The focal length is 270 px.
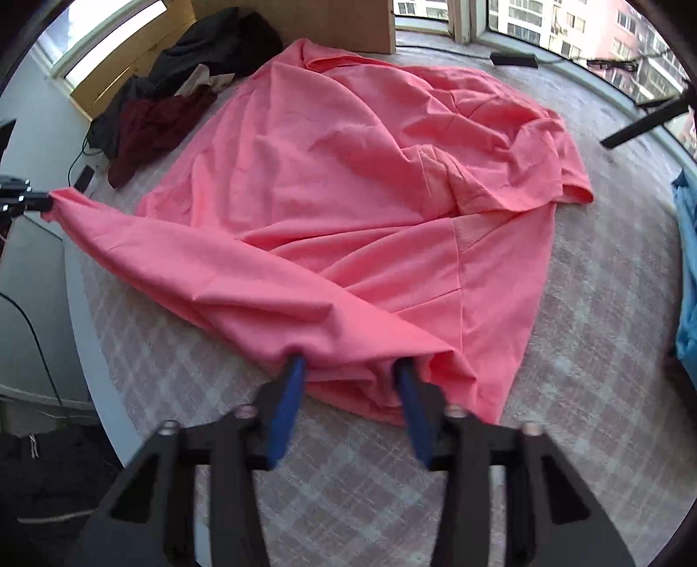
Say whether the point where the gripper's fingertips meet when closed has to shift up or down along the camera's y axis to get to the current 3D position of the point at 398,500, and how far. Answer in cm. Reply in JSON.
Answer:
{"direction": "down", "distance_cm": 10.1}

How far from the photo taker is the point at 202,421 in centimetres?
17.7

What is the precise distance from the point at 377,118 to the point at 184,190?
0.701 feet

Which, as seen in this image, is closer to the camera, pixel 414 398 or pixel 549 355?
pixel 414 398

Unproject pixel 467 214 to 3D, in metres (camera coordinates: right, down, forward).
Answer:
(0.083, -0.053, 0.171)

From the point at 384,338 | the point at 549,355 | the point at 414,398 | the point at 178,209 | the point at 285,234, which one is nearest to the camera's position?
the point at 414,398

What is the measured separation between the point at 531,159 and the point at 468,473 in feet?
0.77

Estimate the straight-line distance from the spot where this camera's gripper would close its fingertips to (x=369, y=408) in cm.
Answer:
4.4

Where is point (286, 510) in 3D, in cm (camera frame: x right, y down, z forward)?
(-4.6, 16.1, 14.3)

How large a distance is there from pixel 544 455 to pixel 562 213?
206 mm

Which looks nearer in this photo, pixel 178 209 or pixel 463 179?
pixel 463 179

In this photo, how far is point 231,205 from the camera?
0.22 meters

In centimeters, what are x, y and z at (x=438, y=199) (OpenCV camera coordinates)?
(6.3, -6.4, 17.4)

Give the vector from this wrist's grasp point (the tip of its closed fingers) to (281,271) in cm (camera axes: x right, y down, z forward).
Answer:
(-3.9, -4.7, 1.5)

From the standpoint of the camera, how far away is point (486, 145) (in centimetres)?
18.4

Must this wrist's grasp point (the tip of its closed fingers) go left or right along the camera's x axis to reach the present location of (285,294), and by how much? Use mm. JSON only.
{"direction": "left", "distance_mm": 34}

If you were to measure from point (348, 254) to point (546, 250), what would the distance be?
0.15m

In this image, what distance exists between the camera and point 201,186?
23.1 cm

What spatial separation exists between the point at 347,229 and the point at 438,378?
0.12 meters

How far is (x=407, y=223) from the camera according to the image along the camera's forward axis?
0.18 m

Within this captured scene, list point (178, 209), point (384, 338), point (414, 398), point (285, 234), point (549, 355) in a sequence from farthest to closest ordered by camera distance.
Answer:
point (178, 209), point (285, 234), point (549, 355), point (384, 338), point (414, 398)

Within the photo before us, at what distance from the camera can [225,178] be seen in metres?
0.23

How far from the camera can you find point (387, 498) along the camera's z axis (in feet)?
0.44

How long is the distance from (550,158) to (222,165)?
12.57 inches

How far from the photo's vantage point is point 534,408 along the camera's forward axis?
13.3cm

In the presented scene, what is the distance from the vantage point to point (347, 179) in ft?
0.66
